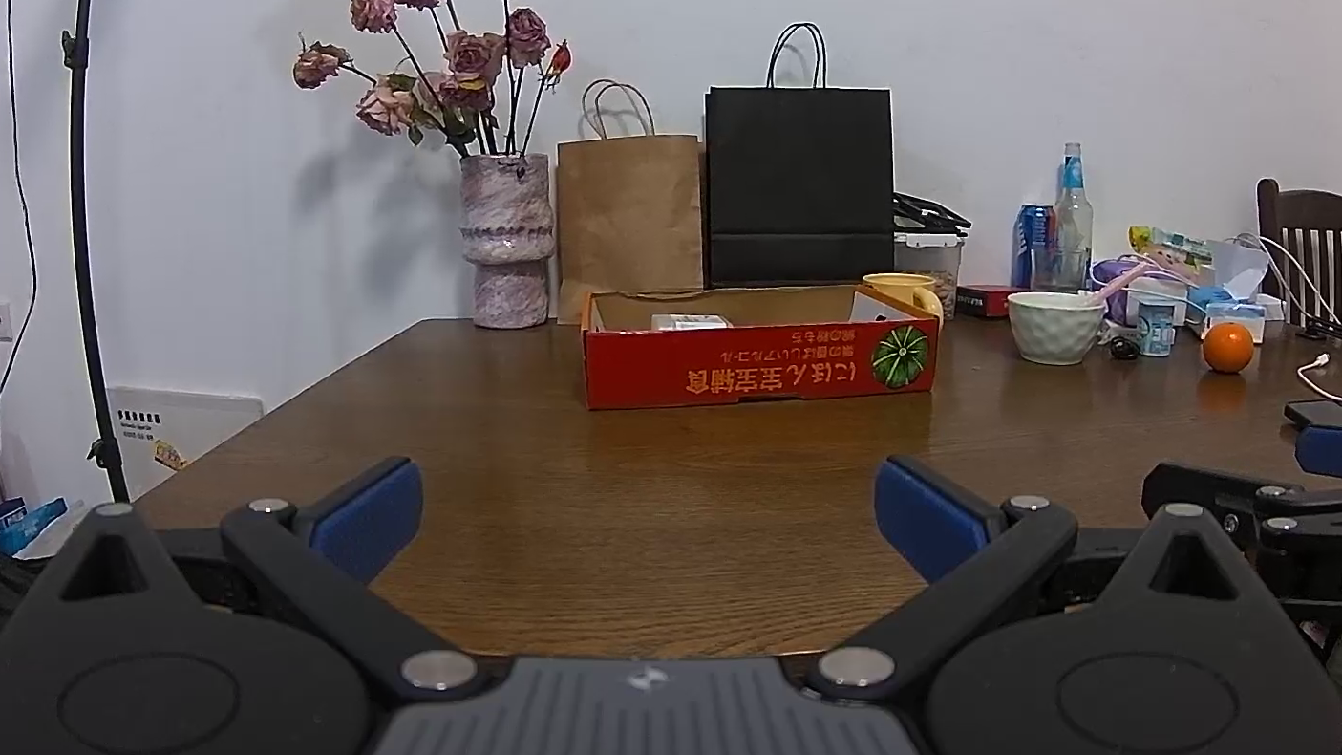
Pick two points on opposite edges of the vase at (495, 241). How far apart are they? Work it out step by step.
Physical size ≈ 12.4 cm
Endpoints: (463, 241), (553, 241)
Size in the image = 553 - 463 = 90 px
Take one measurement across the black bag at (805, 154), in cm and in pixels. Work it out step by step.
Physical size ≈ 25.4 cm
Endpoints: (706, 154), (891, 154)
Size in the image = 891 - 706 = 185 px
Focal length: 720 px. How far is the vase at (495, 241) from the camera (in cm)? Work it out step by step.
Depth = focal length · physical size / size in the image = 720 · 12.4 / 90 = 99.2 cm
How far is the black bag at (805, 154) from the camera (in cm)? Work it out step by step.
Depth = focal length · physical size / size in the image = 720 · 25.4 / 185 = 98.9 cm
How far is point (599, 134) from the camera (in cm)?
104.5
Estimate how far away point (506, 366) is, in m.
0.771
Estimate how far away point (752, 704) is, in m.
0.054
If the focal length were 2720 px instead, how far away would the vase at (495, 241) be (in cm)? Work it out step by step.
Depth = focal length · physical size / size in the image = 2720 · 12.4 / 90 = 374.8 cm
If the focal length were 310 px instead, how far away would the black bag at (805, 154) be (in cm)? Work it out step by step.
Depth = focal length · physical size / size in the image = 310 · 25.4 / 185 = 42.6 cm
